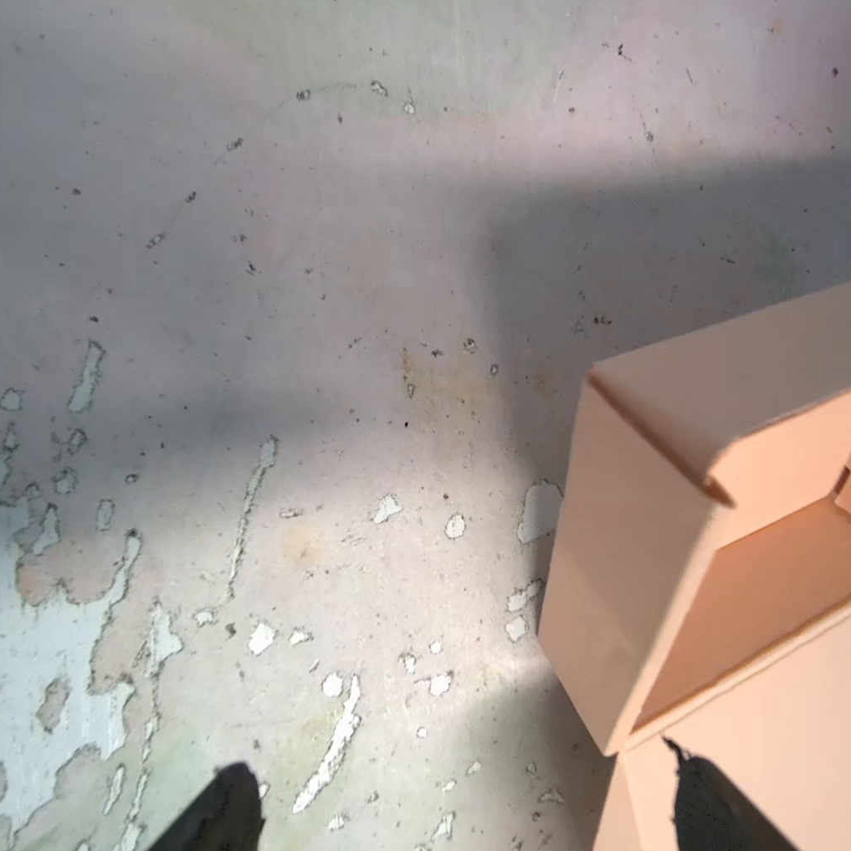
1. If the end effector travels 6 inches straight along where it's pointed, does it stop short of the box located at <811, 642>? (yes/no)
no
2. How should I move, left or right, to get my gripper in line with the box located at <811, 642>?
right
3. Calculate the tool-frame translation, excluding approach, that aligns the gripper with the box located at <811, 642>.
right 4.3 inches, then down 1.8 inches
